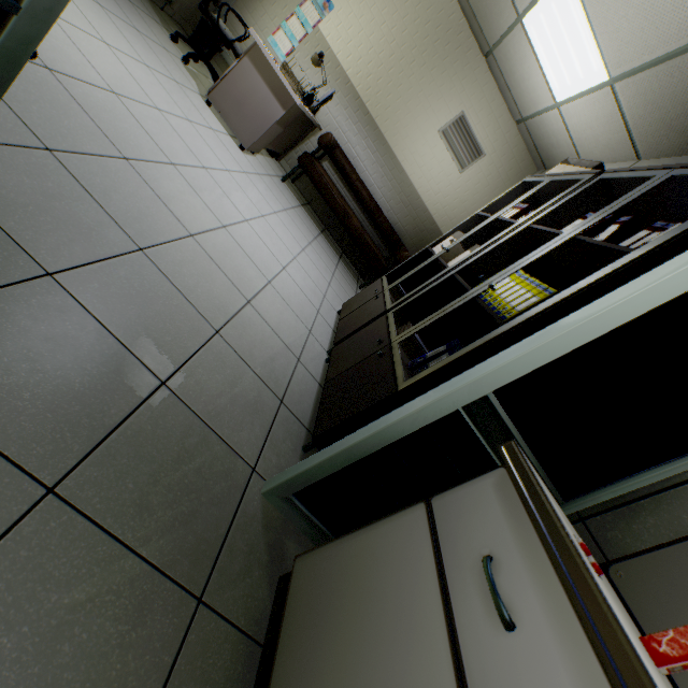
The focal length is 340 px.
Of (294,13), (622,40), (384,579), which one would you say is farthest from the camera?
(294,13)

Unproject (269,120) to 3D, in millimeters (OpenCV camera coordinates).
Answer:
(-848, -2532, 3904)

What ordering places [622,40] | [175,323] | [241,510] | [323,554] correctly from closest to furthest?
[323,554]
[241,510]
[175,323]
[622,40]

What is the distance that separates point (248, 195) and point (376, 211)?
2.93m

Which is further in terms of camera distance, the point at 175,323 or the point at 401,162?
the point at 401,162

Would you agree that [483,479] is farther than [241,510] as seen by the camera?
No

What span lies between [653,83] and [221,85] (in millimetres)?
4057

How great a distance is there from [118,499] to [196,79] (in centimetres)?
494

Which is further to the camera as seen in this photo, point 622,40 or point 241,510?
point 622,40

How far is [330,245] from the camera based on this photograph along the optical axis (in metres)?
5.57

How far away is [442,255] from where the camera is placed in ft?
10.2

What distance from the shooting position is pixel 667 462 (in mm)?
1222

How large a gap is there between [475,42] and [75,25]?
5.02 meters

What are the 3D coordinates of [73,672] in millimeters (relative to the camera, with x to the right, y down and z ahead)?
(-549, 667, 698)

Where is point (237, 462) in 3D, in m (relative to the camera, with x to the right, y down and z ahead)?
(-0.43, 0.47, 1.37)

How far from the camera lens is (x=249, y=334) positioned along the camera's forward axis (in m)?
1.98

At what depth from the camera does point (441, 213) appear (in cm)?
587

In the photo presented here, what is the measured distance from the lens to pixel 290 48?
507cm

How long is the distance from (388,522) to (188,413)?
2.68 ft

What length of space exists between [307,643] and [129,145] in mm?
2509

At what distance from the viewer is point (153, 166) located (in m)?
2.10

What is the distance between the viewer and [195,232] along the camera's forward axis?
82.3 inches

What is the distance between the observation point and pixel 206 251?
2090 millimetres
